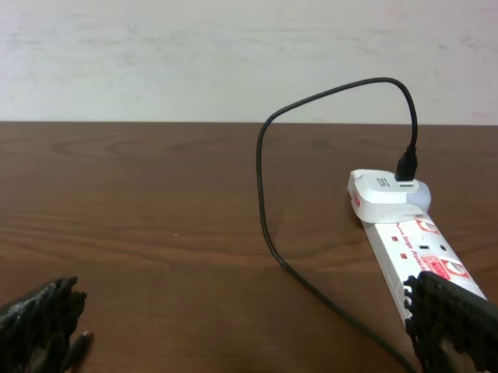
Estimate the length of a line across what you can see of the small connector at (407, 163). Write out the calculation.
True size ≈ 3.5 cm
Edges: (403, 180), (412, 146)
Size in pixels = √((412 − 403)² + (180 − 146)²) = 35 px
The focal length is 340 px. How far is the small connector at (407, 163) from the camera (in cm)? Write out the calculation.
Distance from the camera = focal length × true size ÷ size in pixels = 340 × 3.5 ÷ 35 = 34.0 cm
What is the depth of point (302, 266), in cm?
31.1
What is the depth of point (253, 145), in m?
0.524
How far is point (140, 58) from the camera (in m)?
0.557
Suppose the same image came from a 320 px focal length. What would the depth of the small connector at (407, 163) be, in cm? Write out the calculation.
Distance from the camera = focal length × true size ÷ size in pixels = 320 × 3.5 ÷ 35 = 32.0 cm
